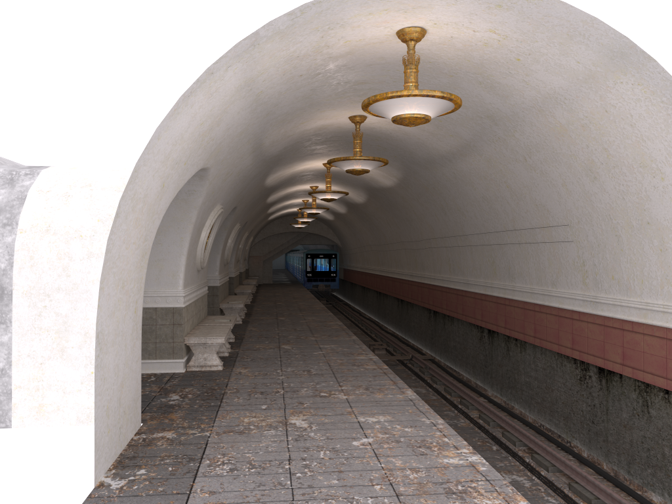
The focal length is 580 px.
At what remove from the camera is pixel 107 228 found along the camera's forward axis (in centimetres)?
612

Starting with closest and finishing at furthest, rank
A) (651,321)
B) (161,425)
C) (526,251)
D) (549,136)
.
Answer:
(161,425), (651,321), (549,136), (526,251)

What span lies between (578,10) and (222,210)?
687cm

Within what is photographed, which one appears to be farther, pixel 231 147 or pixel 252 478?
pixel 231 147

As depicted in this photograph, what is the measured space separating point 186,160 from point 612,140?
14.8 ft

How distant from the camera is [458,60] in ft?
21.5

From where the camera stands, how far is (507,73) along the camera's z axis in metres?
6.47

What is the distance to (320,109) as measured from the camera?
8.63m

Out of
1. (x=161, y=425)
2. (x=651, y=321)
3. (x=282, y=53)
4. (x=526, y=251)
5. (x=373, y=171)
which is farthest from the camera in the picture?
(x=373, y=171)

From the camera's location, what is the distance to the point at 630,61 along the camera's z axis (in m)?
5.12

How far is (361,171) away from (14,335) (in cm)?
549

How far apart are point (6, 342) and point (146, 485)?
2.53 meters

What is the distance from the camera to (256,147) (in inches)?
357

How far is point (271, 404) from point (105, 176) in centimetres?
325

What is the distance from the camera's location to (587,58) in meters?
5.46

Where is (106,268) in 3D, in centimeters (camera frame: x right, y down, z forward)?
(-178, 13, 452)

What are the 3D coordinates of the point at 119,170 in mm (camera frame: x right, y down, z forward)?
(-2543, -958, 6823)

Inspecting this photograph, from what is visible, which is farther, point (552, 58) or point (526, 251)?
point (526, 251)

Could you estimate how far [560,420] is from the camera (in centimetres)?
884

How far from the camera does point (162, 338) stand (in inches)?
341

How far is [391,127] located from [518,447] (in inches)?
216

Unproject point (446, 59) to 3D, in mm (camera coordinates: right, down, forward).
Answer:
(1249, -2175, 6573)

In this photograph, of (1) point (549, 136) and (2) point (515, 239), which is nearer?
(1) point (549, 136)
